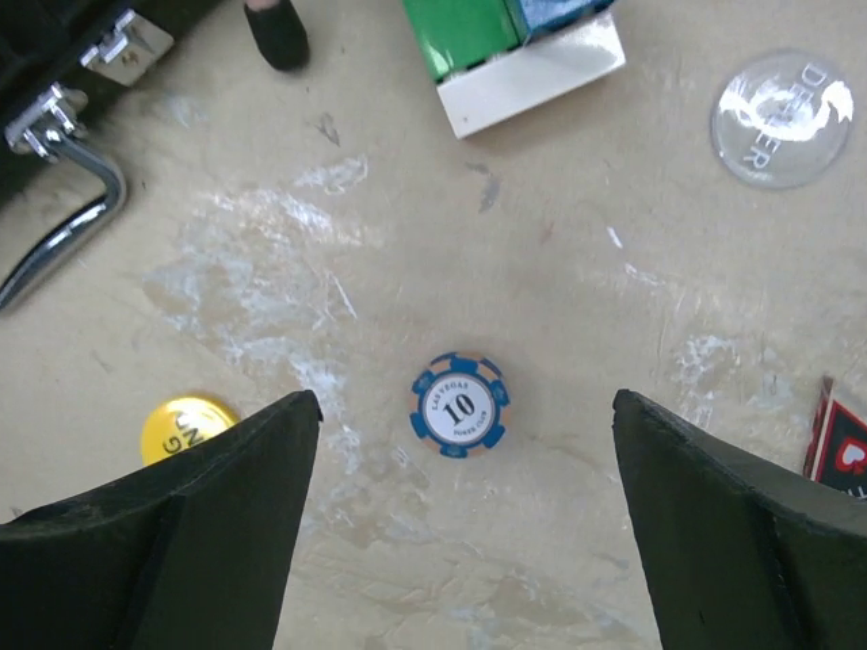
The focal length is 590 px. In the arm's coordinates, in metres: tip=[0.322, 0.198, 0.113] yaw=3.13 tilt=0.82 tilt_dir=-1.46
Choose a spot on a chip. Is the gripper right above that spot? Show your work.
Chip: pixel (458, 419)
Spot straight below the gripper: (488, 399)
Error right in the picture ~ -0.012 m
Error up in the picture ~ -0.008 m
Picture right, in the arm's axes = (cos(yaw), sin(yaw)) = (cos(3.13), sin(3.13)) = (-1.000, 0.012)
Picture up, in the arm's axes = (-sin(yaw), cos(yaw)) = (-0.012, -1.000)
Move = error right * picture right + error up * picture up = -0.012 * (-1.000, 0.012) + (-0.008) * (-0.012, -1.000) = (0.012, 0.008) m
New position = tip + move = (0.322, 0.198) + (0.012, 0.008) = (0.334, 0.206) m
Length of the move = sqrt(0.012**2 + 0.008**2) = 0.014 m
Lined up (within 0.02 m)? 0.014 < 0.02, so yes
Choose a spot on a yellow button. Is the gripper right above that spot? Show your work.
Yellow button: pixel (191, 419)
Spot straight below the gripper: (488, 399)
Error right in the picture ~ -0.133 m
Error up in the picture ~ -0.012 m
Picture right, in the arm's axes = (cos(yaw), sin(yaw)) = (cos(3.13), sin(3.13)) = (-1.000, 0.012)
Picture up, in the arm's axes = (-sin(yaw), cos(yaw)) = (-0.012, -1.000)
Move = error right * picture right + error up * picture up = -0.133 * (-1.000, 0.012) + (-0.012) * (-0.012, -1.000) = (0.133, 0.010) m
New position = tip + move = (0.322, 0.198) + (0.133, 0.010) = (0.455, 0.208) m
Length of the move = sqrt(0.133**2 + 0.010**2) = 0.133 m
Lined up (within 0.02 m)? 0.133 >= 0.02, so no
